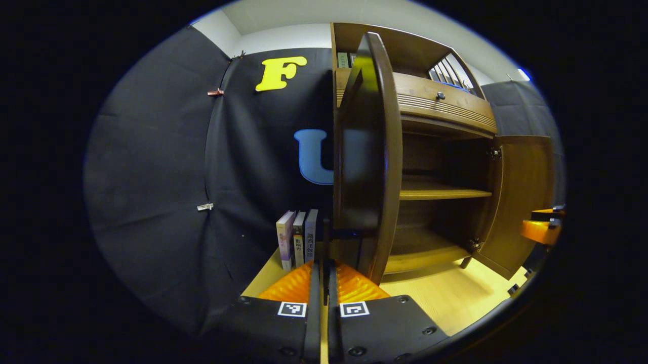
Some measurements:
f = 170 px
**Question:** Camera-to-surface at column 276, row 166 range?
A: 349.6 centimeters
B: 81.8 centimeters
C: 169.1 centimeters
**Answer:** B

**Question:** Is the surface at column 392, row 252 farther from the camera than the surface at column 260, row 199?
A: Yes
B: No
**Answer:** B

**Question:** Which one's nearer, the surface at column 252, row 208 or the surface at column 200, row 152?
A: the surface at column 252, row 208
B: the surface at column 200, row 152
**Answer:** B

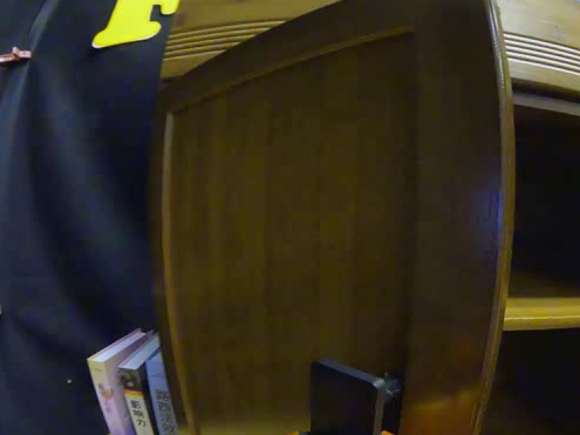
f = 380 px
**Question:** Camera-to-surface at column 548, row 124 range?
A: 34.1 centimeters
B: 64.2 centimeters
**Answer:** A

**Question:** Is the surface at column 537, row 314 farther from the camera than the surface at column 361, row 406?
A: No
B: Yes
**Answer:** B

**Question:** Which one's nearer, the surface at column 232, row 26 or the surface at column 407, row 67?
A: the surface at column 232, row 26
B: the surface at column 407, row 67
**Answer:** B

